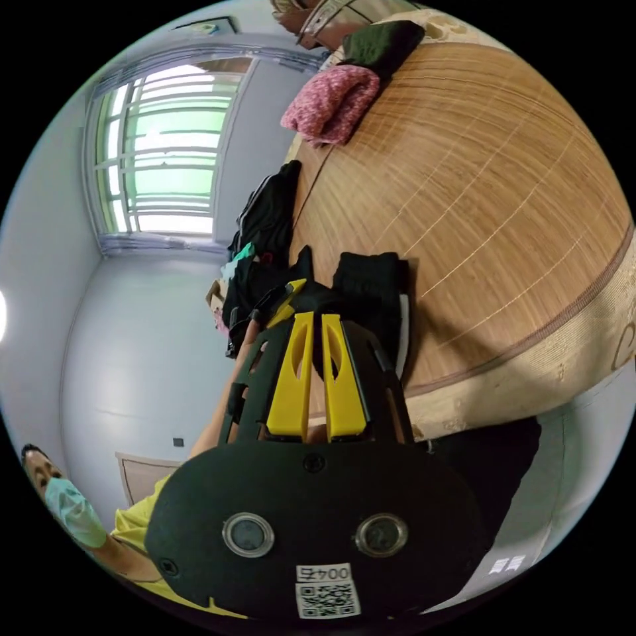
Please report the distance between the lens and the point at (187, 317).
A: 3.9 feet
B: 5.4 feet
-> B
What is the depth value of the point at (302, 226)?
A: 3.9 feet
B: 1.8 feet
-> B
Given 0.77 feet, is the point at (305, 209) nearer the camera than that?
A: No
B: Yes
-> A
